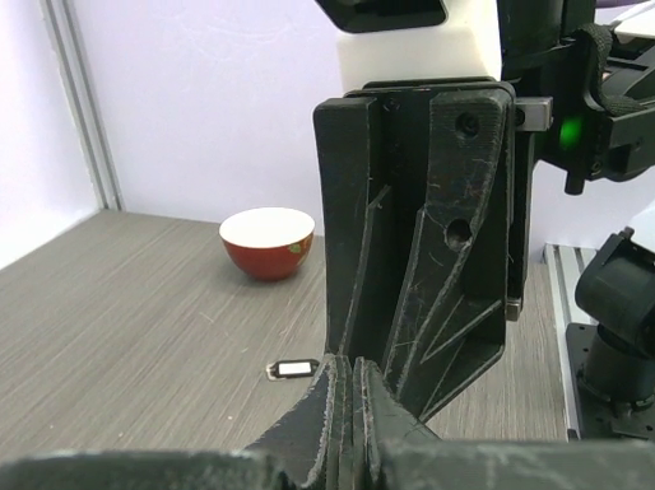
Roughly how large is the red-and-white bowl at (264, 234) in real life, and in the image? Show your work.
Real span ~ 10.1 cm
Edge pixels: (224, 244), (310, 244)
Span in pixels = 310 - 224 = 86 px
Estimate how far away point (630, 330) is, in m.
0.384
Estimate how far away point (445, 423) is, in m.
0.440
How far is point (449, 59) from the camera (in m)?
0.167
